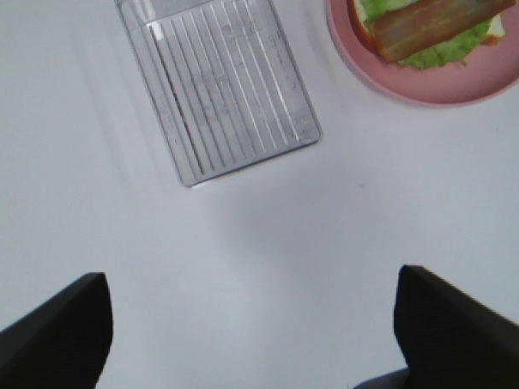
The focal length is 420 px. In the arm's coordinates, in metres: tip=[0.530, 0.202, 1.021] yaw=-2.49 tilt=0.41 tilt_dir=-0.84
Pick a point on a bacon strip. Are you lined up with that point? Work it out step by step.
Bacon strip: pixel (415, 27)
Where the gripper would land: (254, 234)
Gap right in the picture ≈ 0.143 m
Gap up in the picture ≈ 0.189 m
Picture right, in the arm's axes = (cos(yaw), sin(yaw)) = (cos(-2.49), sin(-2.49)) = (-0.795, -0.606)
Picture up, in the arm's axes = (-sin(yaw), cos(yaw)) = (0.606, -0.795)
Move = gap right × picture right + gap up × picture up = 0.143 × (-0.795, -0.606) + 0.189 × (0.606, -0.795) = (0.001, -0.237) m
New position = tip + move = (0.530, 0.202) + (0.001, -0.237) = (0.531, -0.035) m
Distance to move = √(0.001² + (-0.237)²) = 0.237 m
Lined up (within 0.02 m)? 0.237 ≥ 0.02, so no
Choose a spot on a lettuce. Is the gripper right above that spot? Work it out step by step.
Lettuce: pixel (455, 49)
Where the gripper would land: (254, 234)
Gap right in the picture ≈ 0.181 m
Gap up in the picture ≈ 0.174 m
Picture right, in the arm's axes = (cos(yaw), sin(yaw)) = (cos(-2.49), sin(-2.49)) = (-0.795, -0.606)
Picture up, in the arm's axes = (-sin(yaw), cos(yaw)) = (0.606, -0.795)
Move = gap right × picture right + gap up × picture up = 0.181 × (-0.795, -0.606) + 0.174 × (0.606, -0.795) = (-0.038, -0.248) m
New position = tip + move = (0.530, 0.202) + (-0.038, -0.248) = (0.492, -0.046) m
Distance to move = √((-0.038)² + (-0.248)²) = 0.251 m
Lined up (within 0.02 m)? 0.251 ≥ 0.02, so no
